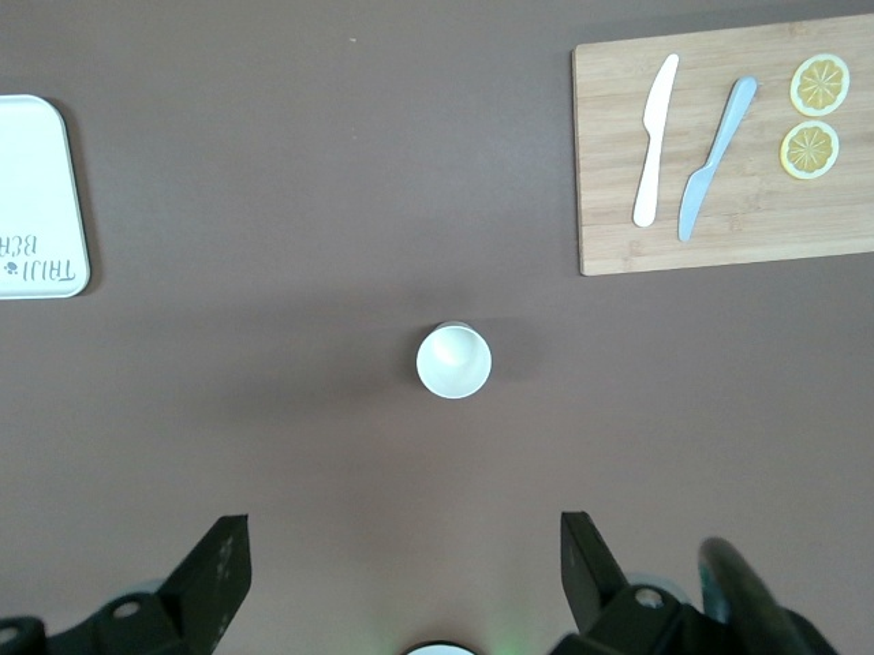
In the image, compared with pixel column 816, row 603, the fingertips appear higher.
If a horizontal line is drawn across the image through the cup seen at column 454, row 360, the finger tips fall below it.
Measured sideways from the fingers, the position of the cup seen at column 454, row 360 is 3.1 cm to the right.
